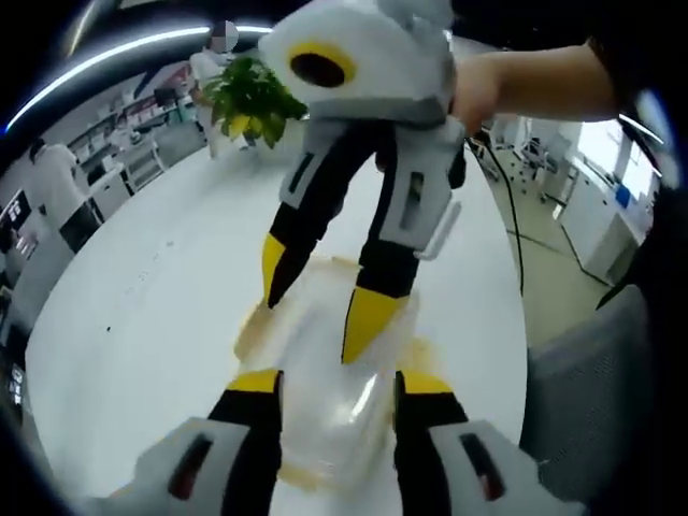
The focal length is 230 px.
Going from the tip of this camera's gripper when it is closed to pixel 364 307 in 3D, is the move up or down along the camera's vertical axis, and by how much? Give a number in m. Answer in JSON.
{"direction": "up", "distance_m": 0.031}

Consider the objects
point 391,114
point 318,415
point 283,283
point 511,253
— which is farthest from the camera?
point 511,253

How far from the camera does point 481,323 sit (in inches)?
9.22

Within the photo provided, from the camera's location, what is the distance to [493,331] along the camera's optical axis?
0.22m

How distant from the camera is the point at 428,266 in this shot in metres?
0.30

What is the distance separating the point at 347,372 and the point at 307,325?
69mm

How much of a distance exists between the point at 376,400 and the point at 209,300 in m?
0.24

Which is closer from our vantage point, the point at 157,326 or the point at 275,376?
the point at 275,376

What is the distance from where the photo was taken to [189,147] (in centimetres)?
196.0

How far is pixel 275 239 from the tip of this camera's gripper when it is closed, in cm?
7.7

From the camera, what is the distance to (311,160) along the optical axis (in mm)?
122

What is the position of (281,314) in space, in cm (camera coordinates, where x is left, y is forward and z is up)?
(7.0, 25.3, -5.6)

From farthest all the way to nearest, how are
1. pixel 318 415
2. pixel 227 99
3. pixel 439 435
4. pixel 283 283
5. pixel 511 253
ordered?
pixel 227 99 > pixel 511 253 > pixel 318 415 > pixel 283 283 > pixel 439 435

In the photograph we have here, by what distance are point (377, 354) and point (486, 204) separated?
41.5cm

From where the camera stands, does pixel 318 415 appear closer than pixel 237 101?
Yes

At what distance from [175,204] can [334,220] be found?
1.444 feet

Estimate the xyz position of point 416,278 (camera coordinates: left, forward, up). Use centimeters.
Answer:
(-9.7, 28.3, -1.7)

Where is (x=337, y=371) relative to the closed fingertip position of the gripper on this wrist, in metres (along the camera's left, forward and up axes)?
(0.002, 0.083, -0.053)

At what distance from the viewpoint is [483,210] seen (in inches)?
15.77

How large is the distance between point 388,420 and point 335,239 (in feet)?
0.83

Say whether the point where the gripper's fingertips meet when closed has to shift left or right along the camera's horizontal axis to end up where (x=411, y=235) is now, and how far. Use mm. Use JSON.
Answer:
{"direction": "right", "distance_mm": 32}

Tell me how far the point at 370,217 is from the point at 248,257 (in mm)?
204

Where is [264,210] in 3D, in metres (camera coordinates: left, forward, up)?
(0.144, 0.401, 0.105)

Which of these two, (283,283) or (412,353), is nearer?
(283,283)

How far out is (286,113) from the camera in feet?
1.44

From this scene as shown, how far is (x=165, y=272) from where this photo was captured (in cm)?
30.2

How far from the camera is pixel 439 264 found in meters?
0.30
